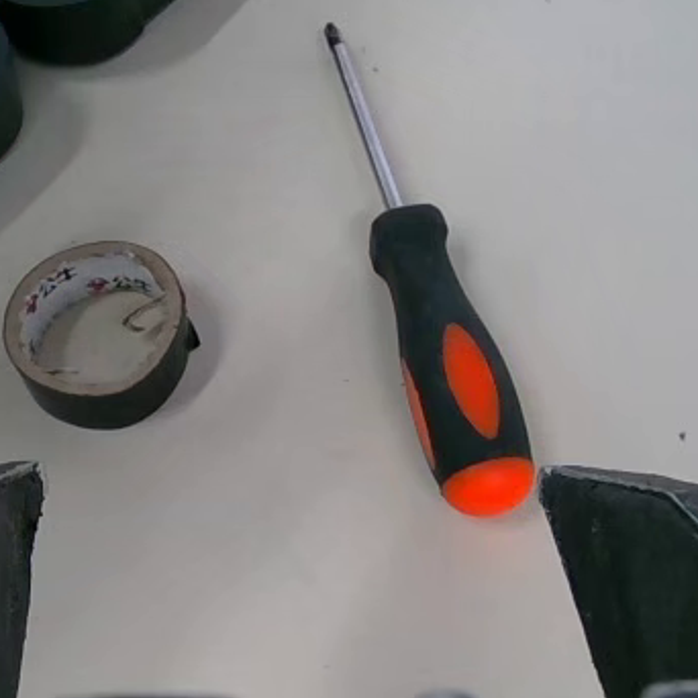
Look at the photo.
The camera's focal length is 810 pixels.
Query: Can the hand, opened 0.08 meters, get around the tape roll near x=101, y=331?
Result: Yes.
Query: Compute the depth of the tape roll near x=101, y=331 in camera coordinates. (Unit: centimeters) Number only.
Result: 23.4
